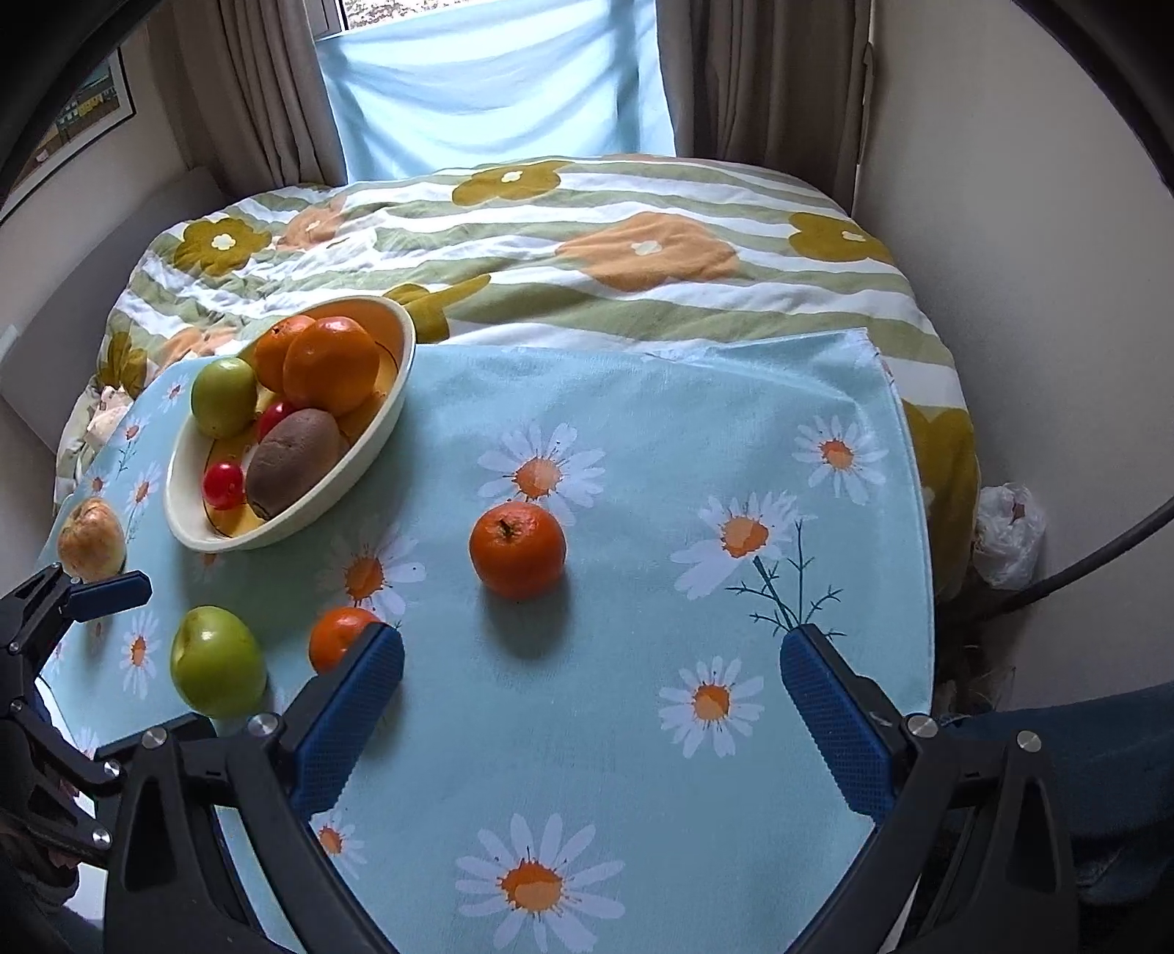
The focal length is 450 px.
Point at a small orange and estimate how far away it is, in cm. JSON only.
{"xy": [515, 541], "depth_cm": 16.6}
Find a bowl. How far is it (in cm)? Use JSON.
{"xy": [385, 319], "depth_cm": 25.3}
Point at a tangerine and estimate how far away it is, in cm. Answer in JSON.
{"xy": [271, 349], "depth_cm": 22.4}
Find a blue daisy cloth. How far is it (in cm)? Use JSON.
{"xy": [588, 766], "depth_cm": 14.7}
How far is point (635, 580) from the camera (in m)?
0.184
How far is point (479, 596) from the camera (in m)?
0.185
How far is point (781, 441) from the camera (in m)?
0.214
